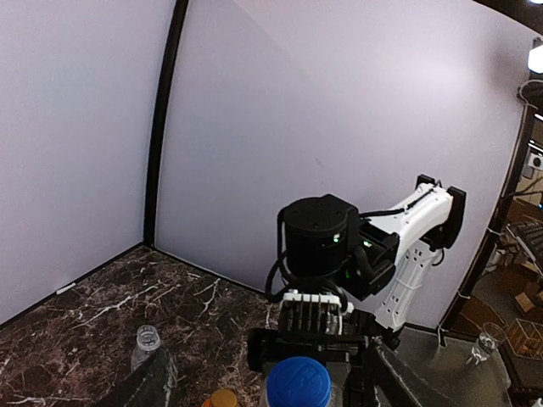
1. Towing the bottle @ 148,339 and the blue cap @ 299,381 away from the lens together, is the blue cap @ 299,381 the trailing one?
Yes.
2. Which direction, left or right, do you sweep the bottle @ 148,339 to get it closer to the gripper, as the camera sees it?
Right.
3. If the photo were rotated 90 degrees counterclockwise, would the bottle @ 148,339 appear below or above the blue cap @ 299,381?
Below.
4. Towing the bottle @ 148,339 and the blue cap @ 299,381 away from the lens together, is the blue cap @ 299,381 the trailing one?
Yes.
